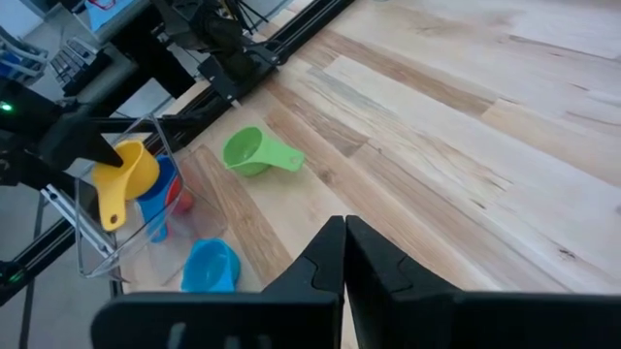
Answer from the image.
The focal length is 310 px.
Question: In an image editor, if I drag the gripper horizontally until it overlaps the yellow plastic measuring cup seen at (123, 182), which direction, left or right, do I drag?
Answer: left

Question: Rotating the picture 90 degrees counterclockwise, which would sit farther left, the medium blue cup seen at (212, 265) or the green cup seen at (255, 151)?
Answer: the green cup

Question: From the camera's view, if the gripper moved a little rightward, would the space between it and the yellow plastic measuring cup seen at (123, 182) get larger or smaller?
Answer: larger

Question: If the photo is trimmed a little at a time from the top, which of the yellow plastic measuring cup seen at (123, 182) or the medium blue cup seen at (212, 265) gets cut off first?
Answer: the yellow plastic measuring cup

